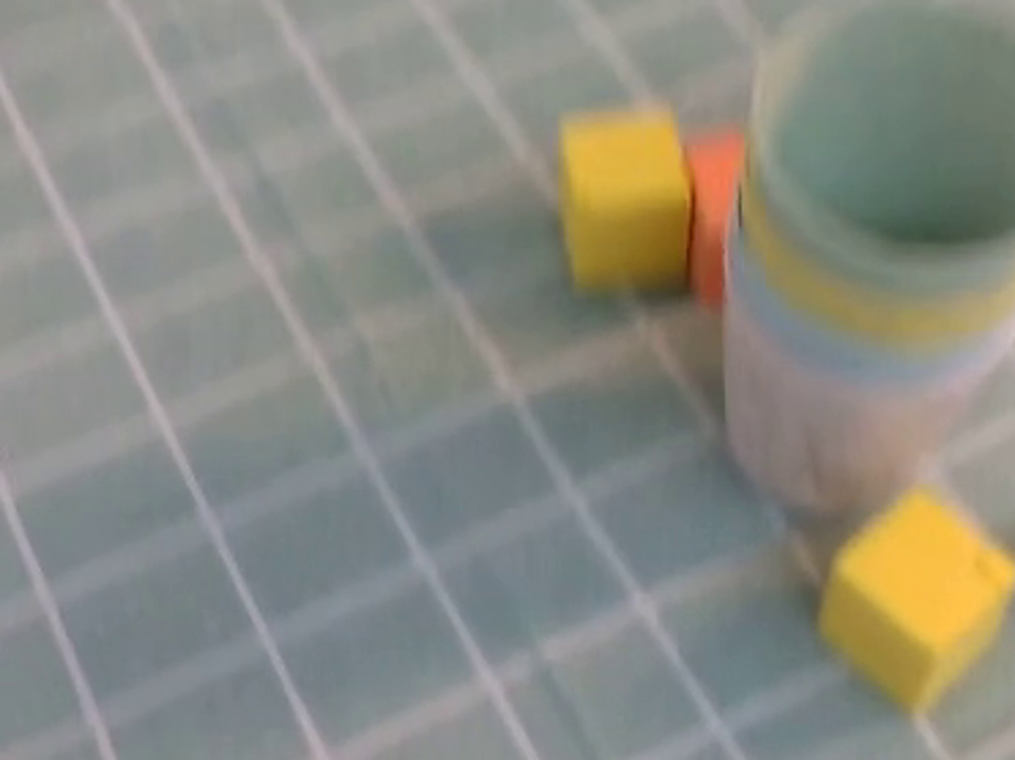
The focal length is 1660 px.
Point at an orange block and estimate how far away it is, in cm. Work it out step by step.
Location: (715, 154)
Endpoints: (715, 132), (715, 307)
Apparent size = 307 − 132 = 175 px
True size ≈ 5.3 cm
Depth = focal length × true size ÷ apparent size = 1660 × 5.3 ÷ 175 = 50.3 cm
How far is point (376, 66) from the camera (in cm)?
56.6
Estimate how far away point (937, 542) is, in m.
0.424
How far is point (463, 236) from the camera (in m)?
0.525
